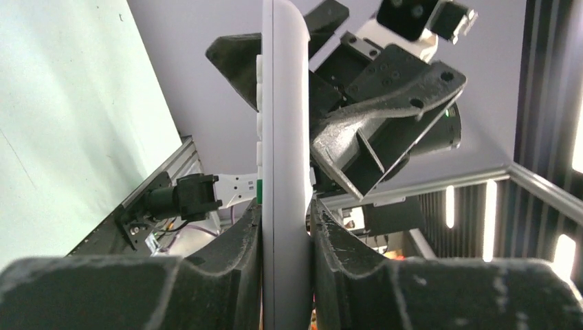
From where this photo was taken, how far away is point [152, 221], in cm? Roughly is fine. 58
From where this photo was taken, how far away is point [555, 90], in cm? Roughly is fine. 190
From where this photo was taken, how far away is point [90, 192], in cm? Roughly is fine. 45
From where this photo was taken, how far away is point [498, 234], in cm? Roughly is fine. 281
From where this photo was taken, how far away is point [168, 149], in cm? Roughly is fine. 72
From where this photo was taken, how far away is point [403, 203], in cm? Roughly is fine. 105
